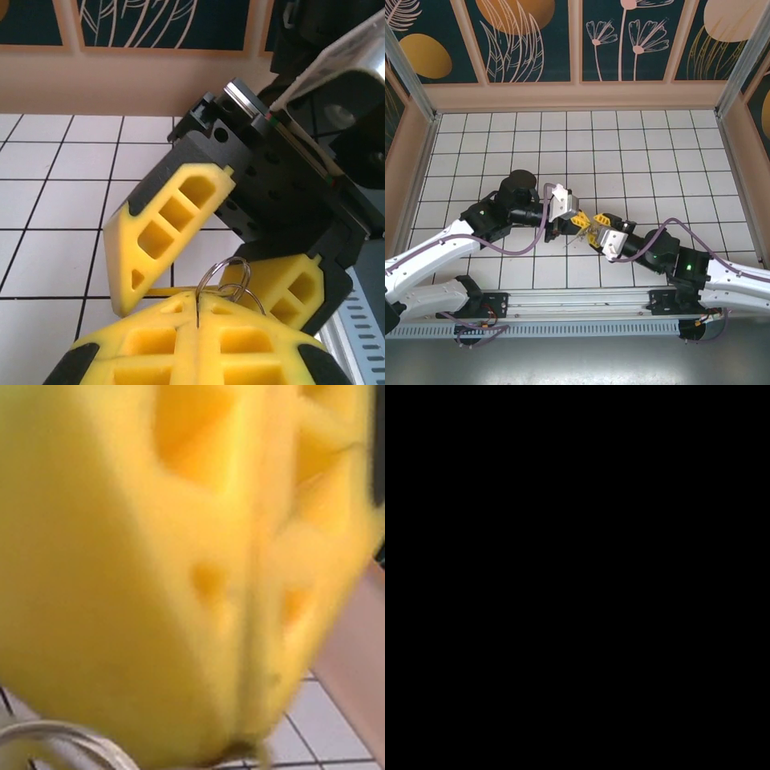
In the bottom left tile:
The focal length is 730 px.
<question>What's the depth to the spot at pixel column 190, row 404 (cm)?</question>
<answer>6.6 cm</answer>
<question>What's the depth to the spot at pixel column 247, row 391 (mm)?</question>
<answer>68 mm</answer>
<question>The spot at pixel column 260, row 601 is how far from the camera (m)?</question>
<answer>0.067 m</answer>
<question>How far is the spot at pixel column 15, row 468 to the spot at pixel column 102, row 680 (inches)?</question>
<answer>0.8 in</answer>
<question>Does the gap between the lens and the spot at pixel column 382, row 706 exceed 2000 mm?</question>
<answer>Nope</answer>
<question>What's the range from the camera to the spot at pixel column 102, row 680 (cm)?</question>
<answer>6.4 cm</answer>
